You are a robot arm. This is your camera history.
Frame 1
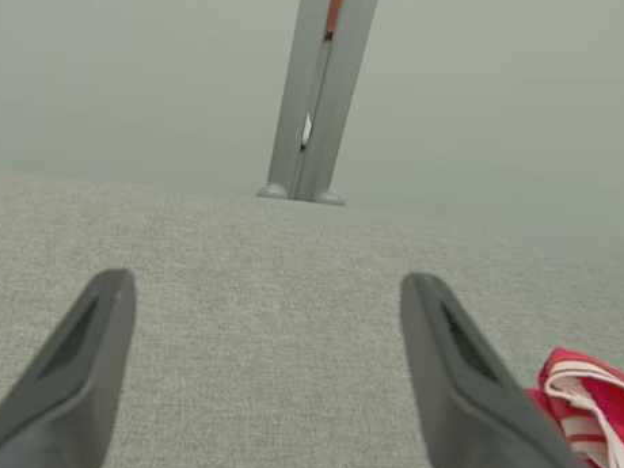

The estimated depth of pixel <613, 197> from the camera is 893 millimeters.
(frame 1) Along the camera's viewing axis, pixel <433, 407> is 88 millimeters out.
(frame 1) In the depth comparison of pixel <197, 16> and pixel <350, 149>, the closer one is pixel <197, 16>.
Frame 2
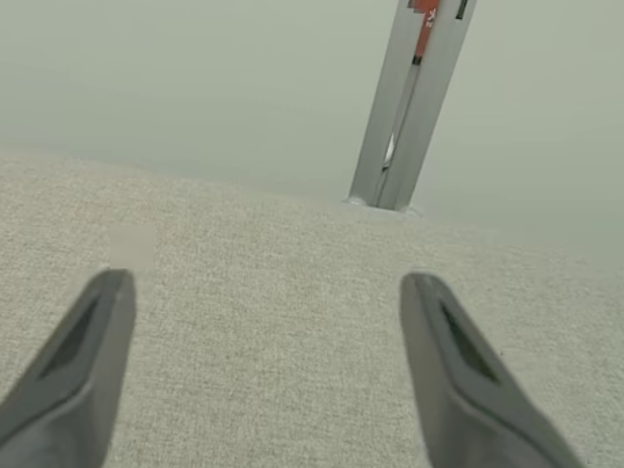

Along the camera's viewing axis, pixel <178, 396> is 265 millimeters out.
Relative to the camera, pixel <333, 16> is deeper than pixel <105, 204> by 325 millimeters.
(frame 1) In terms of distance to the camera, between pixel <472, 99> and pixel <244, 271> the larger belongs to pixel <472, 99>.
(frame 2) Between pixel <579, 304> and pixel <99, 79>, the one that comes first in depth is pixel <579, 304>.
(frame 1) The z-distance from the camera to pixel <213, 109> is 736 millimeters.
